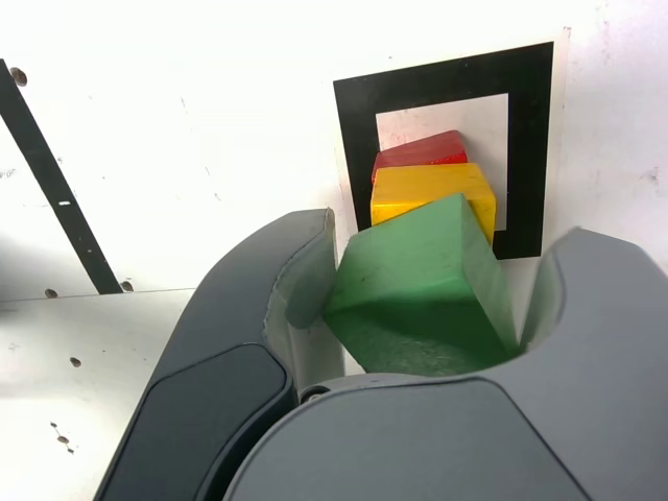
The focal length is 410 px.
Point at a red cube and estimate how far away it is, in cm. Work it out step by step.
Pixel: (418, 152)
Opposite edges: (374, 165), (464, 145)
Apparent span = √((464 - 374)² + (165 - 145)²) = 92 px
Actual span ≈ 3.9 cm
Distance = focal length × actual span / apparent span = 410 × 3.9 / 92 = 17.4 cm
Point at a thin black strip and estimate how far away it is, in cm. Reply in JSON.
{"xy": [52, 188], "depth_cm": 24.8}
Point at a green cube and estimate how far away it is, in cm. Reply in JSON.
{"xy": [424, 293], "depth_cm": 10.3}
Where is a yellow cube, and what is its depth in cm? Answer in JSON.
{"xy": [428, 194], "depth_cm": 13.7}
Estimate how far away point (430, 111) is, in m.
0.194
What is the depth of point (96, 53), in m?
0.204
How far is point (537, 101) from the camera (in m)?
0.185
